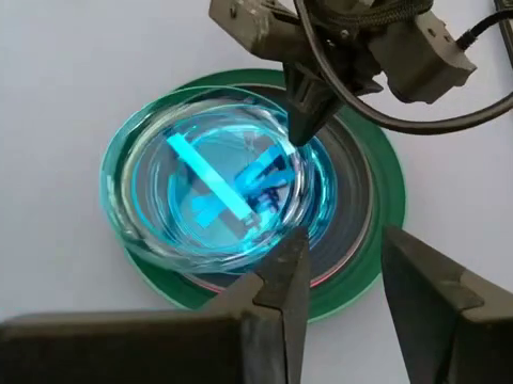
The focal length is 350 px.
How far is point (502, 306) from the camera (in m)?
0.061
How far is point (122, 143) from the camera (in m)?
0.298
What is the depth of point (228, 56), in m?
0.418
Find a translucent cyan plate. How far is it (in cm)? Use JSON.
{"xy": [211, 187], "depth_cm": 30.3}
